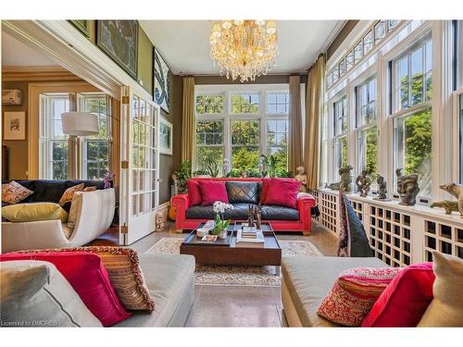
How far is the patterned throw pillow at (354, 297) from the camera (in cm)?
90.8
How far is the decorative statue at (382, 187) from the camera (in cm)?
259.4
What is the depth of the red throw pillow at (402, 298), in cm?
72.5
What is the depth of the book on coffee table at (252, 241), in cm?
255.1
